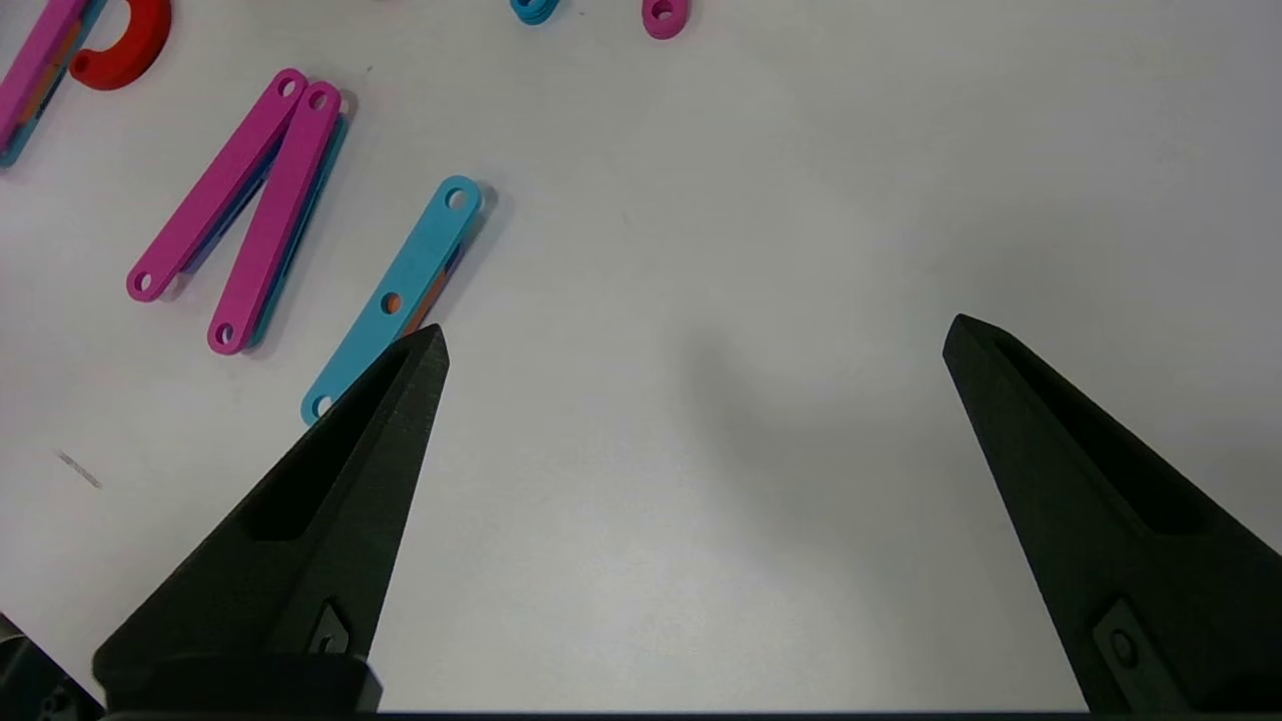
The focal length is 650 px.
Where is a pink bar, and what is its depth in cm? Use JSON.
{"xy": [295, 166], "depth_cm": 28.6}
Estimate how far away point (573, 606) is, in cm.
23.5
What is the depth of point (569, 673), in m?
0.23
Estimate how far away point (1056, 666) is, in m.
0.20
